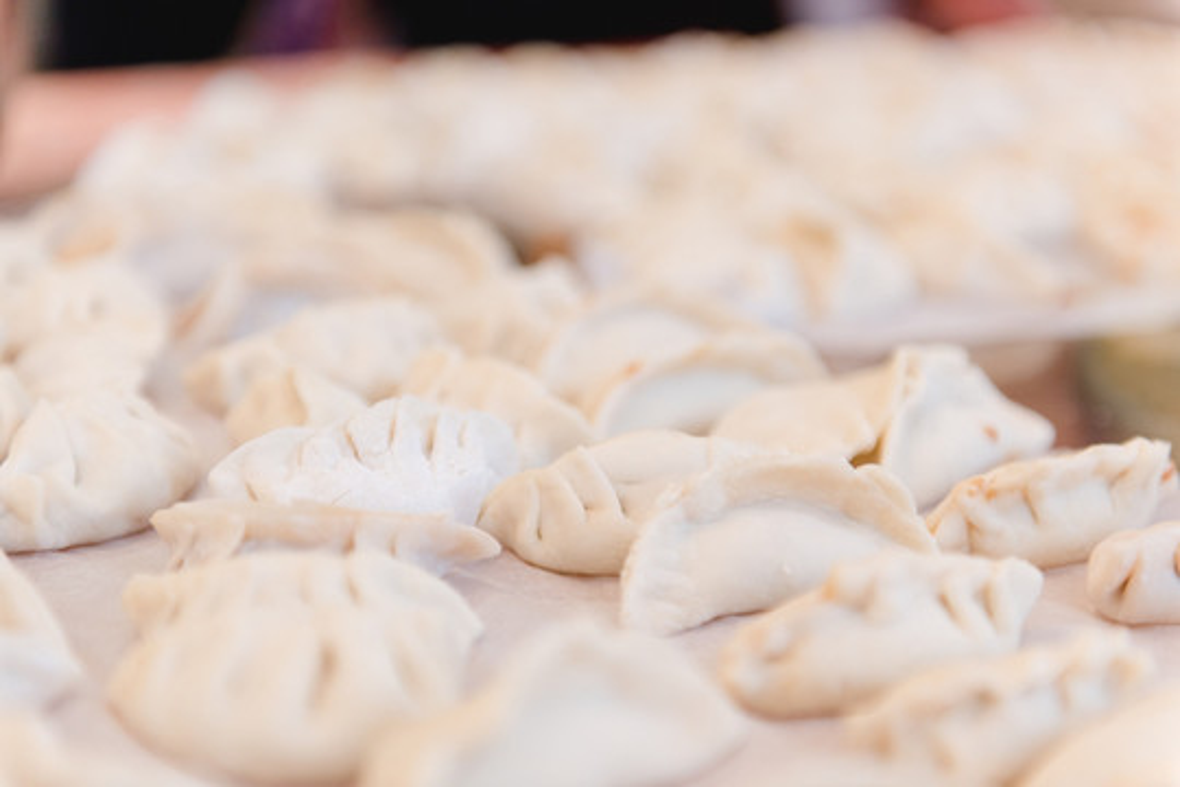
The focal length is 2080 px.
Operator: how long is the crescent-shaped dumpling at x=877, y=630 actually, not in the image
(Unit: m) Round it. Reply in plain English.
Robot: The estimate for the length of the crescent-shaped dumpling at x=877, y=630 is 0.07 m.
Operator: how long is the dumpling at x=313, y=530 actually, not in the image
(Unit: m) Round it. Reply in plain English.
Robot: The estimate for the length of the dumpling at x=313, y=530 is 0.08 m.
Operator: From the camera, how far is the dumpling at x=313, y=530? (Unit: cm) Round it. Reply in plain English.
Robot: The estimated depth of the dumpling at x=313, y=530 from the camera is 49 cm.
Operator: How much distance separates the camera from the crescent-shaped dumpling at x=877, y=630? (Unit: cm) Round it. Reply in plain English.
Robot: Relative to the camera, the crescent-shaped dumpling at x=877, y=630 sits at a depth of 45 cm.
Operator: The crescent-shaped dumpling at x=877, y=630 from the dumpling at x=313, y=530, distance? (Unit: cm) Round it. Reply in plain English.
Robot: The dumpling at x=313, y=530 lies at a distance from the crescent-shaped dumpling at x=877, y=630 of about 14 cm.
